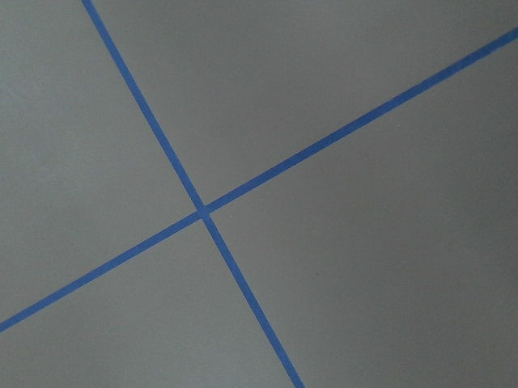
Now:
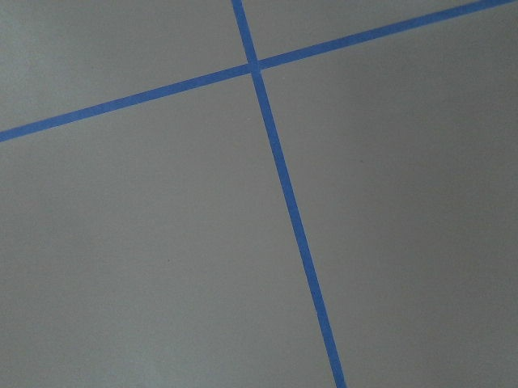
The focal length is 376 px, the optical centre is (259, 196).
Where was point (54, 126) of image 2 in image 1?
[57, 299]
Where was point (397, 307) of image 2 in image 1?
out of view
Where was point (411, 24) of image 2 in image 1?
[333, 138]
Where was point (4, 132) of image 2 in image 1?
[21, 312]
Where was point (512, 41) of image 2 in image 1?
[435, 128]
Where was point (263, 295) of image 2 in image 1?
out of view
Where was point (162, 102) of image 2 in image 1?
[136, 260]
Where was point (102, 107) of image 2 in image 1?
[90, 275]
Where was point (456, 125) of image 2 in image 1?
[399, 221]
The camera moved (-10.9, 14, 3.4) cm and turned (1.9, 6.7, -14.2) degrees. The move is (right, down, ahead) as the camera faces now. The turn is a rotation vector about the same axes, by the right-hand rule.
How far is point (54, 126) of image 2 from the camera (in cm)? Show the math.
Match in image 1: (57, 299)
Lens distortion: small
With the camera's turn undone = (57, 299) rotated by (-1.9, -6.7, 14.2) degrees = (-28, 258)
Disparity in y = 258 - 126 = 132 px
Pixels from centre = 258 - 196 = 62 px
Depth = (focal length * move down - pixels from centre * move ahead) / disparity = (376 * 14 - 62 * 3.4) / 132 = (5264 - 210.8) / 132 = 5053.2 / 132 = 38.3 cm
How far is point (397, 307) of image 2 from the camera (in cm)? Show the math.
Match in image 1: out of view, so can't triangulate
Depth ≈ 37.7 cm
